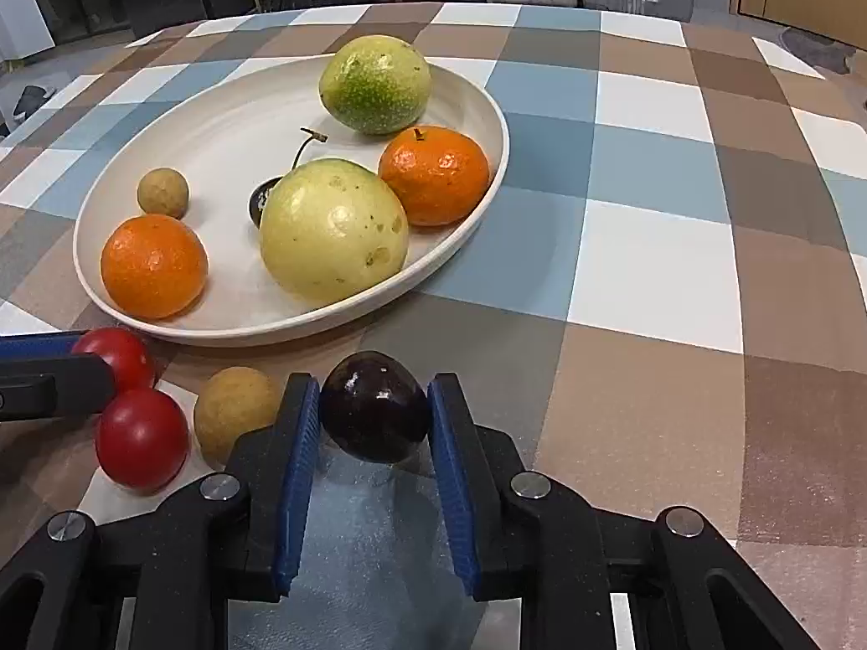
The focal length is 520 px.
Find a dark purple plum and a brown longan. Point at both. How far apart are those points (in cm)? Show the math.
Dark purple plum: pixel (374, 406), depth ≈ 11.3 cm
Brown longan: pixel (236, 412), depth ≈ 14.0 cm
Gap in the image plane ≈ 4.1 cm
Depth gap = 14.0 − 11.3 = 2.7 cm
Distance = √(gap in the image plane² + depth gap²) = √(4.1² + 2.7²) = 4.9 cm
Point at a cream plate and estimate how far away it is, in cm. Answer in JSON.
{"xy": [222, 121], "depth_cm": 29.5}
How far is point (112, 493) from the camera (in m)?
0.149
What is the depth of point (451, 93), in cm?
25.5
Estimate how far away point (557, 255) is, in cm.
19.3
